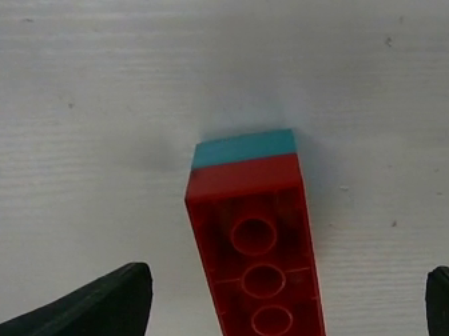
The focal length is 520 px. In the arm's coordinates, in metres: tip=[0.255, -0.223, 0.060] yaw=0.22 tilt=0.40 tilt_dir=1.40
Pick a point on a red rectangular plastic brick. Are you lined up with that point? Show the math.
Red rectangular plastic brick: at (257, 251)
Going straight down, the gripper lands at: (282, 269)
Offset right in the picture ≈ -0.006 m
Offset up in the picture ≈ 0.008 m
Picture right, in the arm's axes = (cos(yaw), sin(yaw)) = (cos(0.22), sin(0.22)) = (0.976, 0.218)
Picture up, in the arm's axes = (-sin(yaw), cos(yaw)) = (-0.218, 0.976)
Move = offset right × picture right + offset up × picture up = -0.006 × (0.976, 0.218) + 0.008 × (-0.218, 0.976) = (-0.008, 0.006) m
New position = tip + move = (0.255, -0.223) + (-0.008, 0.006) = (0.247, -0.217) m
Distance to move = √((-0.008)² + 0.006²) = 0.010 m
Lined up (within 0.02 m)? 0.010 < 0.02, so yes
